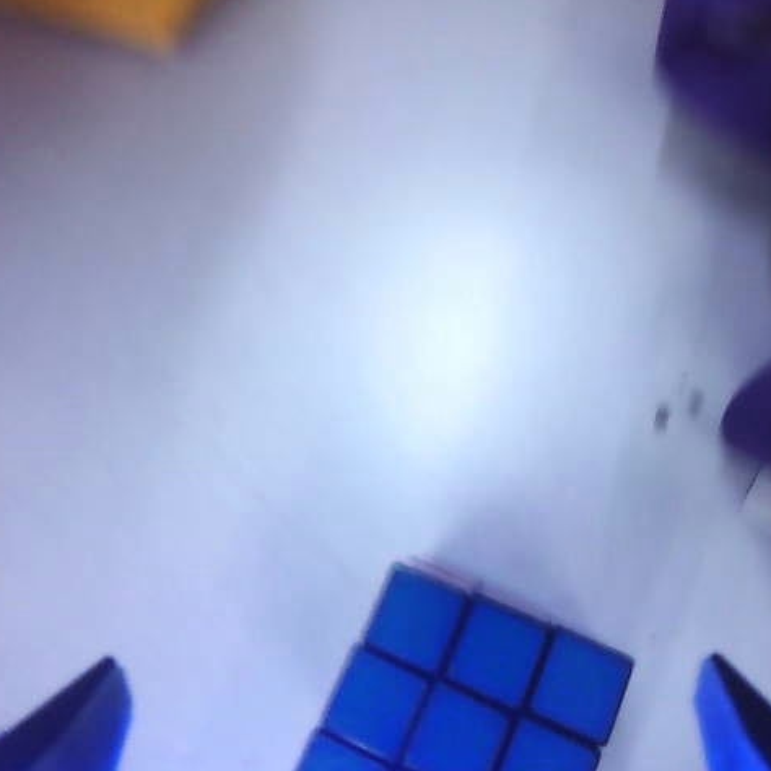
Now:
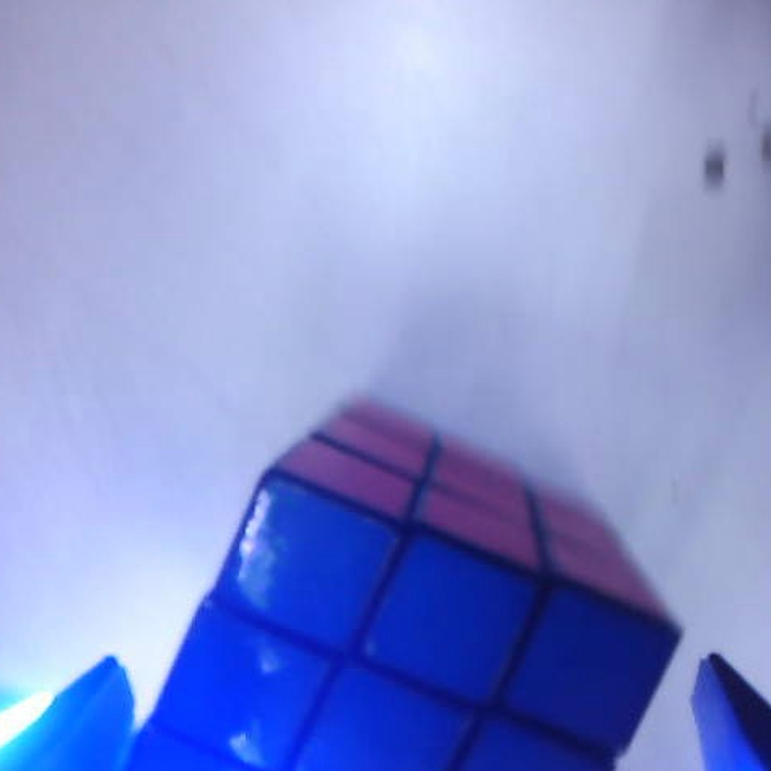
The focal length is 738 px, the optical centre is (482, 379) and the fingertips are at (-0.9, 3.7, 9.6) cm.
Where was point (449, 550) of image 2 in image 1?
[496, 610]
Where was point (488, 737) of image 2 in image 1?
[522, 731]
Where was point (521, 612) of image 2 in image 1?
[536, 649]
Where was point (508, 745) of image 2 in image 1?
[534, 737]
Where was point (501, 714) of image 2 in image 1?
[529, 716]
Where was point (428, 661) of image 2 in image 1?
[484, 680]
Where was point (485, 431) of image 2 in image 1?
[517, 580]
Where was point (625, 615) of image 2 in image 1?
[599, 653]
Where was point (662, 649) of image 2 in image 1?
[623, 674]
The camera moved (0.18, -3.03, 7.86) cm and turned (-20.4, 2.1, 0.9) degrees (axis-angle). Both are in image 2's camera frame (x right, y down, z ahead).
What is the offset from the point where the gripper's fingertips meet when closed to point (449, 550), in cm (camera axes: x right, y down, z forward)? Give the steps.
Same point in image 1: (496, 610)
Lens distortion: small
With the camera's turn undone = (496, 610) rotated by (20.4, -2.1, -0.9) degrees = (470, 340)
Disparity in y = 340 - 550 = -210 px
Pixels from centre = 340 - 379 = -39 px
Depth = (focal length × move down - pixels from centre × move ahead) / disparity = (738 × (-3.03) - (-39) × 7.86) / (-210) = (-2236.14 - (-306.54)) / (-210) = -1929.6 / (-210) = 9.2 cm
Right of the camera = (x - centre x) × depth / focal length = (449 - 482) × 9.2 / 738 = -0.4 cm
Down from the camera = (y - centre y) × depth / focal length = (550 - 379) × 9.2 / 738 = 2.1 cm
Offset = (right, down, depth) - fingertips = (-0.4, 2.1, 9.2) - (-0.9, 3.7, 9.6) = (0.5, -1.6, -0.4) cm
Between the fingers? maybe
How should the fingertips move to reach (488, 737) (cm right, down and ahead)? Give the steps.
Same point in image 1: (522, 731)
Lens distortion: small
With the camera's turn undone = (522, 731) rotated by (20.4, -2.1, -0.9) degrees = (495, 444)
Disparity in y = 444 - 737 = -293 px
Pixels from centre = 444 - 379 = 65 px
Depth = (focal length × move down - pixels from centre × move ahead) / disparity = (738 × (-3.03) - 65 × 7.86) / (-293) = (-2236.14 - 510.9) / (-293) = -2747.04 / (-293) = 9.4 cm
Right of the camera = (x - centre x) × depth / focal length = (488 - 482) × 9.4 / 738 = 0.1 cm
Down from the camera = (y - centre y) × depth / focal length = (737 - 379) × 9.4 / 738 = 4.6 cm
Offset = (right, down, depth) - fingertips = (0.1, 4.6, 9.4) - (-0.9, 3.7, 9.6) = (1.0, 0.9, -0.2) cm
Between the fingers? yes
